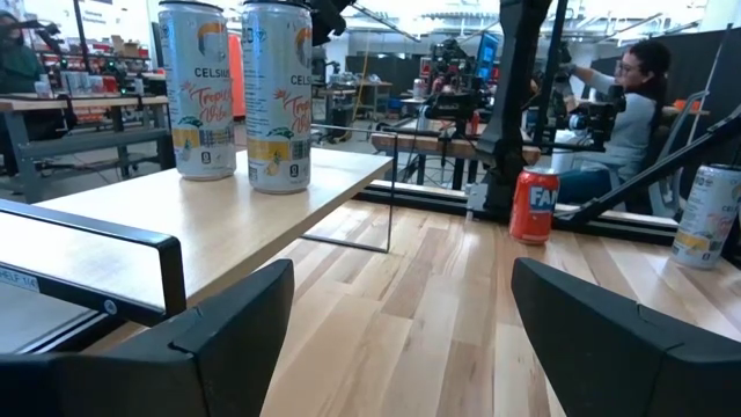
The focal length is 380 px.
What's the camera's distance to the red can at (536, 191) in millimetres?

612 mm

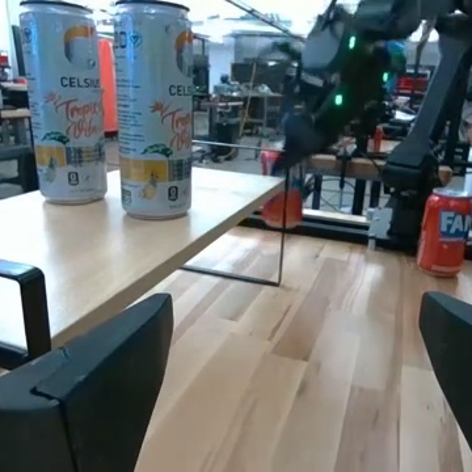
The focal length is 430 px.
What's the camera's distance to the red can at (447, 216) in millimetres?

613 mm

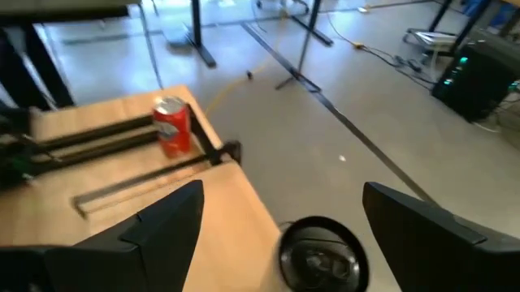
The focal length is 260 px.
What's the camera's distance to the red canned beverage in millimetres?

482 mm

